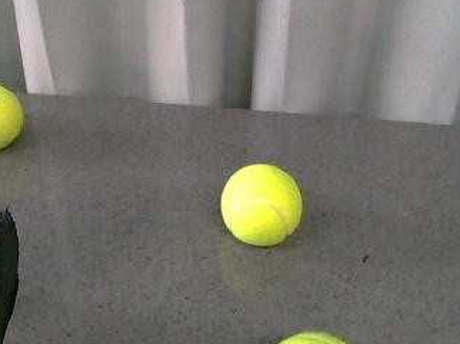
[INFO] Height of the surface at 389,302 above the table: 0.0 centimeters.
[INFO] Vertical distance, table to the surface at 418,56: 8.1 centimeters.
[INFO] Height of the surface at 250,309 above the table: 0.0 centimeters.
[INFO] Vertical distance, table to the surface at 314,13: 12.6 centimeters.
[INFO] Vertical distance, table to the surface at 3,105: 5.4 centimeters.
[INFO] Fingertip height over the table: 27.5 centimeters.
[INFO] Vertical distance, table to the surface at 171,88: 2.1 centimeters.
